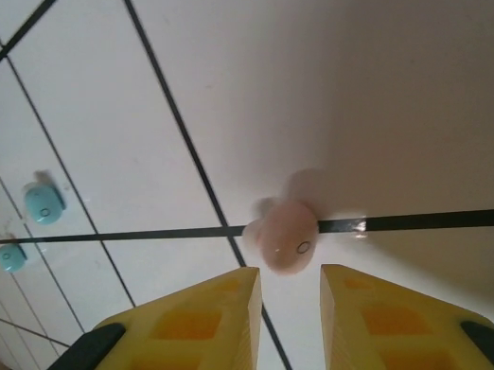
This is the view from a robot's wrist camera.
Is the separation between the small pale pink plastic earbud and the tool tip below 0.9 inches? Yes.
